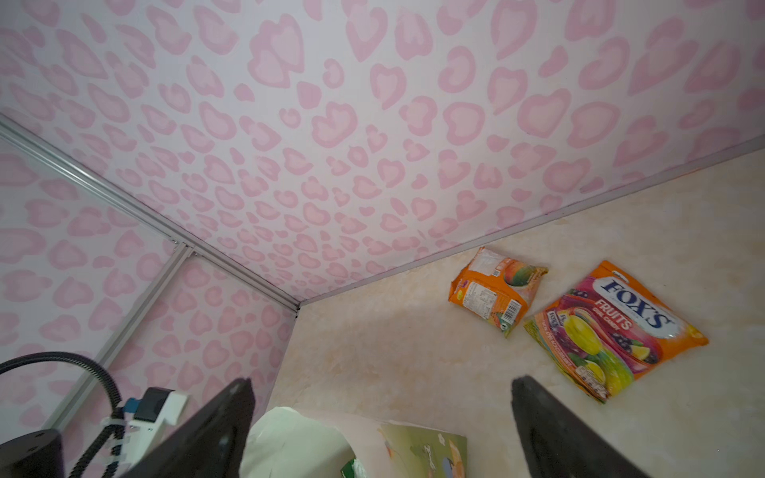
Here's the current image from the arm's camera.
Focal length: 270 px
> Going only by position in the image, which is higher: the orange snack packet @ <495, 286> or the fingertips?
The orange snack packet @ <495, 286>
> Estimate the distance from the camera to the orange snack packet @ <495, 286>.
47.3 centimetres
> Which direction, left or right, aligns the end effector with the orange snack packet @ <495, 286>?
Right
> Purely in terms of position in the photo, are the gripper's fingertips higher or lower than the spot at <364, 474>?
Higher
